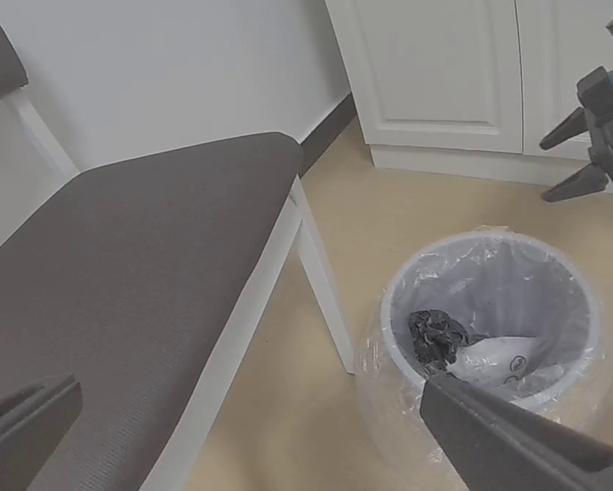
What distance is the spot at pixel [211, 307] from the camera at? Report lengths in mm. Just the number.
227

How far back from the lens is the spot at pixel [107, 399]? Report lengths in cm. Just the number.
18.2

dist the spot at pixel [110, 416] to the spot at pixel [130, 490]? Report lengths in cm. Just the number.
3.9

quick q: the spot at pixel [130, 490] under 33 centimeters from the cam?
yes

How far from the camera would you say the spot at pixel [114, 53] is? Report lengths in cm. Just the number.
59.2

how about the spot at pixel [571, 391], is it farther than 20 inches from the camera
no

